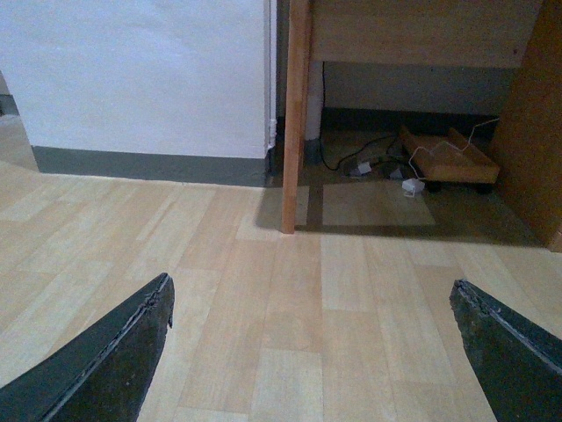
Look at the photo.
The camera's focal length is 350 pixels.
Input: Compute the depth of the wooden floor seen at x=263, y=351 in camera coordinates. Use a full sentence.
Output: The distance between the camera and the wooden floor seen at x=263, y=351 comes out to 698mm.
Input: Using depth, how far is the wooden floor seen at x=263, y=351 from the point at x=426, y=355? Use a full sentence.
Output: From the wooden floor seen at x=263, y=351 to the point at x=426, y=355 it is 324mm.
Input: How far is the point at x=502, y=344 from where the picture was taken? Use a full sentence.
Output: The point at x=502, y=344 has a depth from the camera of 81mm.
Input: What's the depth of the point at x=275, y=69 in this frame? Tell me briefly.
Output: The camera depth at the point at x=275, y=69 is 1068mm.
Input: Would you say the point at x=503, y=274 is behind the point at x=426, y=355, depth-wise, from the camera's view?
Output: yes
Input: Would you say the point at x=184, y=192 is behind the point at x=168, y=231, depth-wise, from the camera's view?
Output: yes
